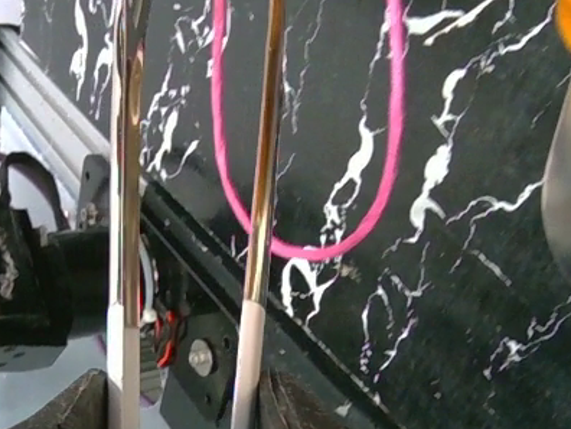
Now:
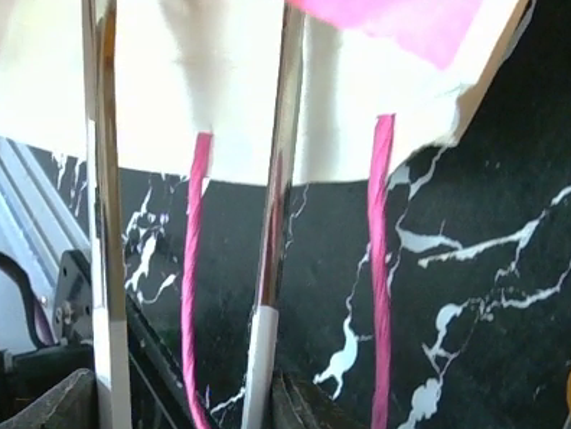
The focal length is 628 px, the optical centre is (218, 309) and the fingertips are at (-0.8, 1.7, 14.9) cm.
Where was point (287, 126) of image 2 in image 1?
out of view
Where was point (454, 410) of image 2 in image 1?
[463, 166]
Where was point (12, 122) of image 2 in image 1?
out of view
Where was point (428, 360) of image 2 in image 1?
[438, 129]
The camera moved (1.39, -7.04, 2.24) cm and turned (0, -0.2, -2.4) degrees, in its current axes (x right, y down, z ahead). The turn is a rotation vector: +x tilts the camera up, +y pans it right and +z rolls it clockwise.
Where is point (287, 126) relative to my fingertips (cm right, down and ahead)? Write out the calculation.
Same point in image 1: out of view, so can't triangulate
Estimated depth: about 13.8 cm
Right of the camera = (x - centre x) * depth / focal length = (287 - 218) * 13.8 / 628 = 1.5 cm
Down from the camera = (y - centre y) * depth / focal length = (126 - 309) * 13.8 / 628 = -4.0 cm
Offset = (right, down, depth) - fingertips = (1.5, -4.0, 13.8) - (-0.8, 1.7, 14.9) = (2.3, -5.7, -1.1) cm
Would closing now pinch that exact spot? no
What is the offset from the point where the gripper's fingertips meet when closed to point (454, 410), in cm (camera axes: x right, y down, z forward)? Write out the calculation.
Same point in image 1: (463, 166)
Lens distortion: small
Without the rotation = (463, 166) rotated by (0, 0.2, 2.4) degrees = (471, 176)
Shift in y = 176 - 410 = -234 px
Pixels from centre = 176 - 309 = -133 px
Depth = (focal length * move down - pixels from centre * move ahead) / shift = (628 * (-7.04) - (-133) * 2.24) / (-234) = (-4421.12 - (-297.92)) / (-234) = -4123.2 / (-234) = 17.6 cm
Right of the camera = (x - centre x) * depth / focal length = (454 - 218) * 17.6 / 628 = 6.6 cm
Down from the camera = (y - centre y) * depth / focal length = (410 - 309) * 17.6 / 628 = 2.8 cm
Offset = (right, down, depth) - fingertips = (6.6, 2.8, 17.6) - (-0.8, 1.7, 14.9) = (7.4, 1.1, 2.7) cm
Would closing now pinch that exact spot? no
